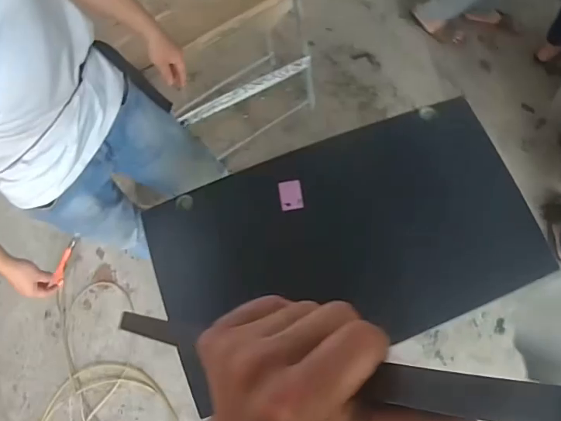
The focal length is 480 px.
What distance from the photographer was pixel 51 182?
2.585ft

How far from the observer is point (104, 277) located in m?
1.564

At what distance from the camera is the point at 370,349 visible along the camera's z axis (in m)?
0.187

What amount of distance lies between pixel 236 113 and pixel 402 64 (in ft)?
2.275

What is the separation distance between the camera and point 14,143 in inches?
27.31

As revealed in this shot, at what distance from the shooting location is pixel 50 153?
2.493 ft

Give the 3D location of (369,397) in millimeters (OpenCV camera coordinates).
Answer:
(38, 82, 195)

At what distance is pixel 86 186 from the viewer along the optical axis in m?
0.881

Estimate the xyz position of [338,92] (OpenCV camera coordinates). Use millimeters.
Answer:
(200, -430, 1688)

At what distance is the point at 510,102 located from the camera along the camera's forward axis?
62.35 inches

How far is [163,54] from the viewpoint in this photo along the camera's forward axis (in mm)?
898

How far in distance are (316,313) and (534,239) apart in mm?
752

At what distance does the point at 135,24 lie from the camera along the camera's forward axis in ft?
2.698

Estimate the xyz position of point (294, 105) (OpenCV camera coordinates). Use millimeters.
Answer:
(45, -377, 1693)
